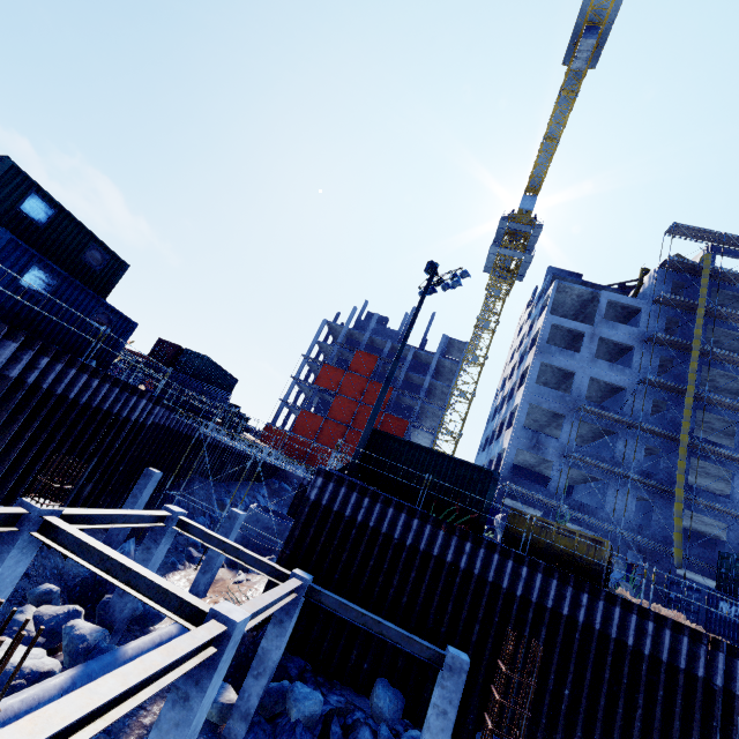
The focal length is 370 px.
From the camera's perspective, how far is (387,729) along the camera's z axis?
10773mm

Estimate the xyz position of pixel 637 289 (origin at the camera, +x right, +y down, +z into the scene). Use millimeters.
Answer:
(25248, -7547, 34750)

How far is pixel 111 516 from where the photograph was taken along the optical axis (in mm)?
10094

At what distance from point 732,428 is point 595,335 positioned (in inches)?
518

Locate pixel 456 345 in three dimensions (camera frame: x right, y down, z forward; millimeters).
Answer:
(16648, -4520, 70562)

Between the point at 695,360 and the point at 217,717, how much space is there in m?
35.8

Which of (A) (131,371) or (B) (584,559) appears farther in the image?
(A) (131,371)

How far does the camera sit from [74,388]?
1258 centimetres

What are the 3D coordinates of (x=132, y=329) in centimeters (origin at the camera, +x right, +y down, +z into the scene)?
(-1080, -181, 1681)

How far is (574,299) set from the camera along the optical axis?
118ft

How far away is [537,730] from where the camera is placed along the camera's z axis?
11.3 meters

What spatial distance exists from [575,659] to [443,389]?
48.2 m

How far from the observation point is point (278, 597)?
9.15 meters

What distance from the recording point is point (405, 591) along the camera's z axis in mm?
12969

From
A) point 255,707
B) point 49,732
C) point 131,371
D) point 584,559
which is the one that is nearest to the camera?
point 49,732

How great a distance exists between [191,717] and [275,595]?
10.1ft

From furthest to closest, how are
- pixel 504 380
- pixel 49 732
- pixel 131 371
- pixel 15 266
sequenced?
pixel 504 380 > pixel 131 371 > pixel 15 266 > pixel 49 732

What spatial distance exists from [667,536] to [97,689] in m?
33.9

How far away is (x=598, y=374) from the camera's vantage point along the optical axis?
102 ft

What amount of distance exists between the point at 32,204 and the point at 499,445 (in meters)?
34.3

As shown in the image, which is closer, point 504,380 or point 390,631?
point 390,631

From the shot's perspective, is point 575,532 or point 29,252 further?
point 575,532

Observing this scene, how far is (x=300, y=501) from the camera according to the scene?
26172 mm
